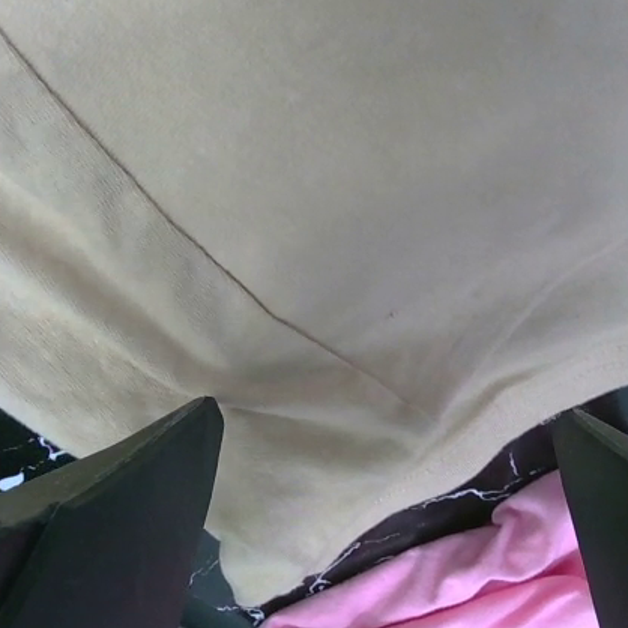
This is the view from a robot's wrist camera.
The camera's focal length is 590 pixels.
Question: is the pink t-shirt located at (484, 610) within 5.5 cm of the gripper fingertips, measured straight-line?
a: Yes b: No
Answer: b: No

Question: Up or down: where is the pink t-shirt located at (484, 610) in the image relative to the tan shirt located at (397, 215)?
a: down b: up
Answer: a: down

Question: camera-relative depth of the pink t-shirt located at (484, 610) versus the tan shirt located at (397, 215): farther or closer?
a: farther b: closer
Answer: a: farther

